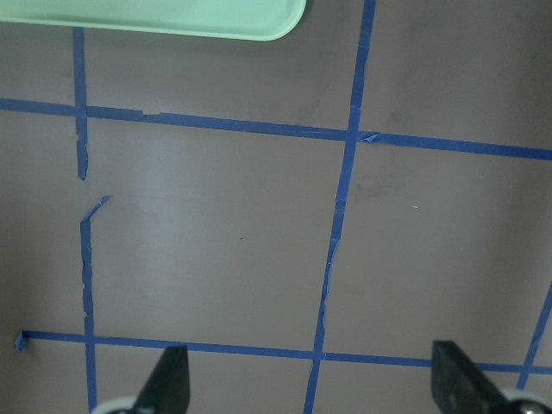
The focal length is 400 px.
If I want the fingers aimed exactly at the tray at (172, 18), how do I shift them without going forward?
4.0 inches left and 7.7 inches up.
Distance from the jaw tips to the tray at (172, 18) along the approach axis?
7.5 inches.
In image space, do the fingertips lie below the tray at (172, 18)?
Yes.
